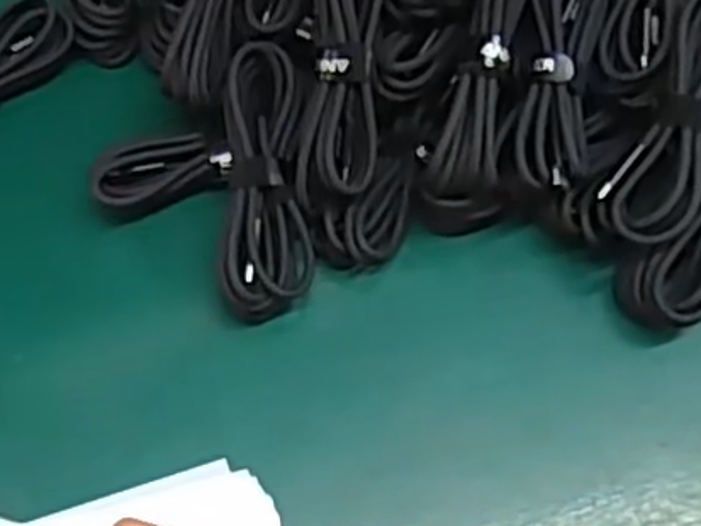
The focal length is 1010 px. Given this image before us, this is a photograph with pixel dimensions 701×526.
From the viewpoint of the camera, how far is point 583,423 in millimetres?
412

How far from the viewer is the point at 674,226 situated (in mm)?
411

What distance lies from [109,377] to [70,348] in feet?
0.071

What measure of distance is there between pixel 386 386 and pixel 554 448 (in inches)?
2.66

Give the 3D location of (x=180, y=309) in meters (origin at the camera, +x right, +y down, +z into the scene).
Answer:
(-0.072, 0.020, 0.420)

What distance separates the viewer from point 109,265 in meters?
0.426

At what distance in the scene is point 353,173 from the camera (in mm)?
417

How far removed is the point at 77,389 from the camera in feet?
1.310

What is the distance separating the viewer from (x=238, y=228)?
40.0cm

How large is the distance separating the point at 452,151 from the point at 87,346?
0.166m

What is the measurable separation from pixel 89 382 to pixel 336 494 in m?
0.109

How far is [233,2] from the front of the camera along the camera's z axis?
42.3 cm

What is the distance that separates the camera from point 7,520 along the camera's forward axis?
14.34 inches

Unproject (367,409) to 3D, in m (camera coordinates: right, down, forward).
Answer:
(0.005, 0.059, 0.409)

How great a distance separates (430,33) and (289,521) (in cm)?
20.6

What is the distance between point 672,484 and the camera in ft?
1.321

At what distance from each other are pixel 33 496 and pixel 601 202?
9.78 inches

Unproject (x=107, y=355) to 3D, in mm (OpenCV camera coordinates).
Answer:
(-101, 38, 408)
